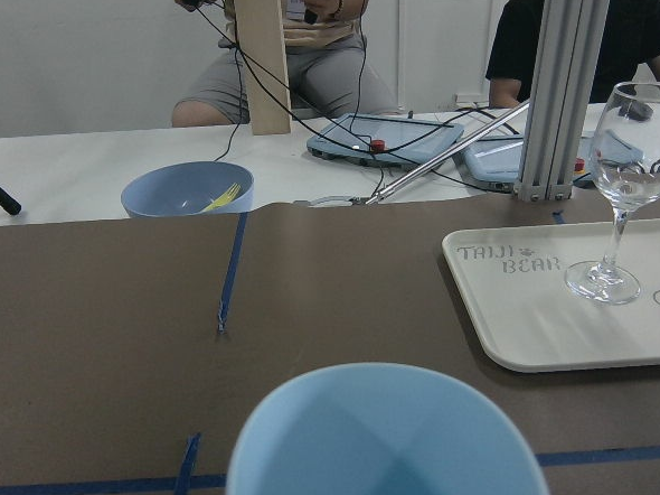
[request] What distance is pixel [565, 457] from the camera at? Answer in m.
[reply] 0.365 m.
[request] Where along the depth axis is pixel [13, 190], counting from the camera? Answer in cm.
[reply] 104.2 cm.
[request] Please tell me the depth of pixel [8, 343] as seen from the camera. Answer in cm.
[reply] 49.7 cm.
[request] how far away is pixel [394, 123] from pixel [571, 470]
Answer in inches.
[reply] 36.7 in.
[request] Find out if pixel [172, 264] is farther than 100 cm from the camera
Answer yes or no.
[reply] No.
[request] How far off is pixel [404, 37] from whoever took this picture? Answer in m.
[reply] 2.403 m.
